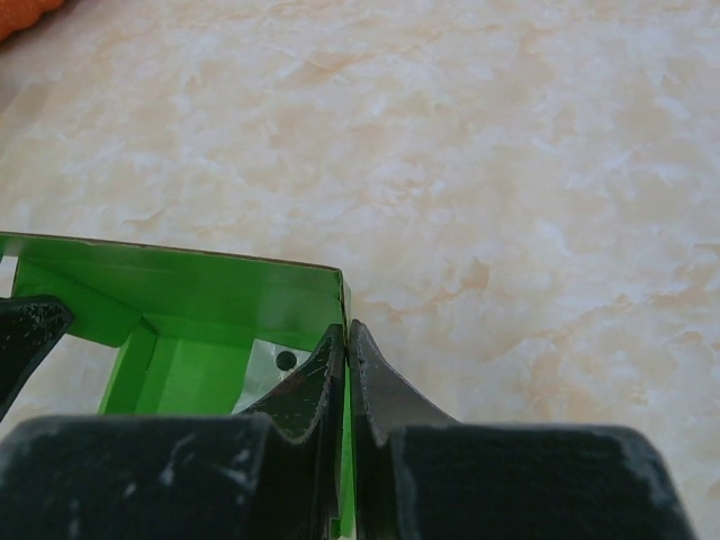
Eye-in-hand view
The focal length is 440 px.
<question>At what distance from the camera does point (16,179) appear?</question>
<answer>31.8 cm</answer>
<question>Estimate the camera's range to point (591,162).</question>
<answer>27.9 cm</answer>
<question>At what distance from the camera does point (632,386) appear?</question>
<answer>21.7 cm</answer>
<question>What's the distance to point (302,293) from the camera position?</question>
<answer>15.5 cm</answer>
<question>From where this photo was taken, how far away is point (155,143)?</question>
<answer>32.1 cm</answer>
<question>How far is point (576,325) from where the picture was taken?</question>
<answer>23.3 cm</answer>
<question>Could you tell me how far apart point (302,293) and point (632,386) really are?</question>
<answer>17.5 cm</answer>
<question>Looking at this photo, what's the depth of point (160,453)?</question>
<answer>3.2 cm</answer>
